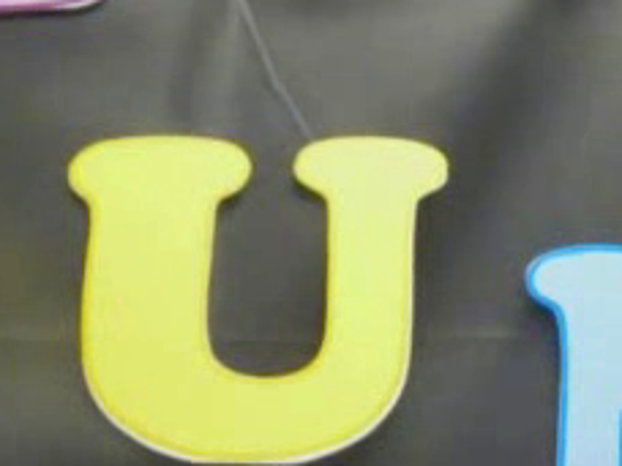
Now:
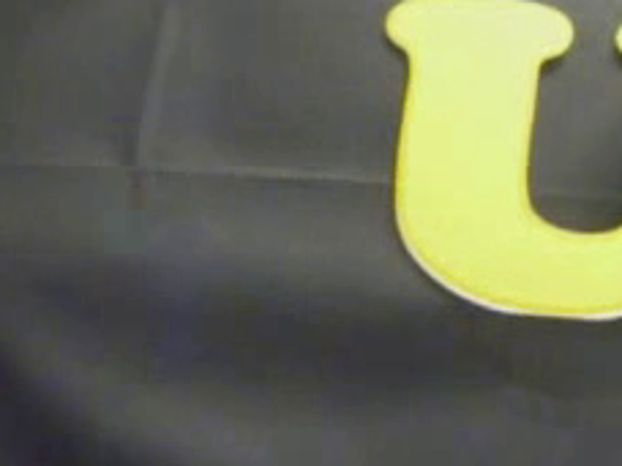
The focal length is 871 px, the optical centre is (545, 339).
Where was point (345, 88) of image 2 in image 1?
[41, 240]
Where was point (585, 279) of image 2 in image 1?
[274, 423]
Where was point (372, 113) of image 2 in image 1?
[63, 265]
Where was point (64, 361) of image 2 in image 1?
out of view
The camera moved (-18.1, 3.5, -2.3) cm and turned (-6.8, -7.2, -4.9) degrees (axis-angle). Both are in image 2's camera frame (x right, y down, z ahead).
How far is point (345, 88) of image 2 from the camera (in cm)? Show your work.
In image 1: (41, 240)
Lens distortion: too large to triangulate
Depth ~ 75.0 cm
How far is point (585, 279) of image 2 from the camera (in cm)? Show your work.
In image 1: (274, 423)
Lens distortion: too large to triangulate
Depth ~ 78.5 cm
